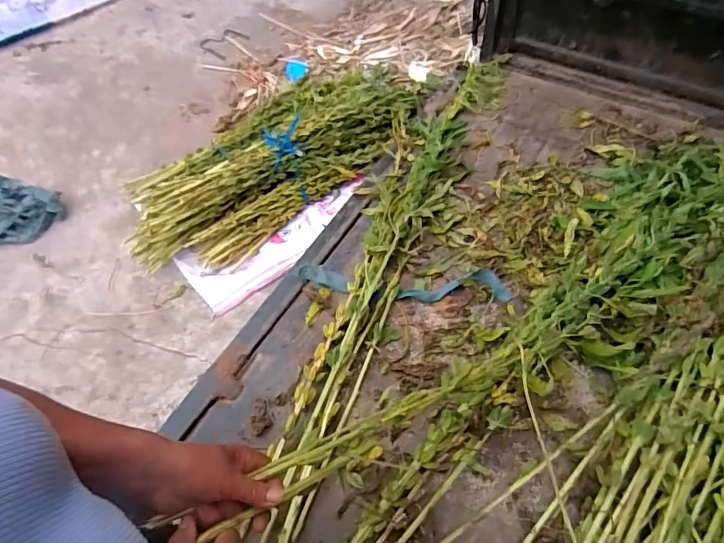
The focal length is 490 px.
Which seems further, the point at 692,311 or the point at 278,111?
the point at 278,111

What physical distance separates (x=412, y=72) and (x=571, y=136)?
44.34 inches

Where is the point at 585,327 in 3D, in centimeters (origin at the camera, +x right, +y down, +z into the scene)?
(35.7, 9.0, 75.2)

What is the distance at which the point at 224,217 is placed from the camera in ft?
5.231

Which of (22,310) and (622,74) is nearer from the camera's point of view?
(622,74)

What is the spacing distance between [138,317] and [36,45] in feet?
5.285

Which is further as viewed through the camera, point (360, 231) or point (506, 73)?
point (506, 73)

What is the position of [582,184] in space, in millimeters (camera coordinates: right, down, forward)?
(476, -187, 1037)

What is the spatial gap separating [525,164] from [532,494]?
0.705 meters

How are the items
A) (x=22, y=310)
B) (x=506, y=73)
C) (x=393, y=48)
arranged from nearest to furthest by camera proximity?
(x=506, y=73)
(x=22, y=310)
(x=393, y=48)

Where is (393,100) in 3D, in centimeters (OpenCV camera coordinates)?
(12.2, -61.8, 183.4)

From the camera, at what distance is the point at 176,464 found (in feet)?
1.401

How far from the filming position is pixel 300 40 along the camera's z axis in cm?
228.8

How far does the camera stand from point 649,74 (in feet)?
3.810

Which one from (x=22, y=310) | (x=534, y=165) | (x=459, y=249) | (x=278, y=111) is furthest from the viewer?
(x=278, y=111)

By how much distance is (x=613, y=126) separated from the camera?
3.754ft

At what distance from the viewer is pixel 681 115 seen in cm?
114.5

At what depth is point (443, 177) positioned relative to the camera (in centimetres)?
104.4

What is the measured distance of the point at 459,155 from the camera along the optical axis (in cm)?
110.6

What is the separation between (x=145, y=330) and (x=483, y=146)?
3.694ft

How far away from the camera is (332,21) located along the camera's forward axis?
2.377 meters

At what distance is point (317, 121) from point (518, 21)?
729 millimetres

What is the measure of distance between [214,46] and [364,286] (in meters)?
1.814
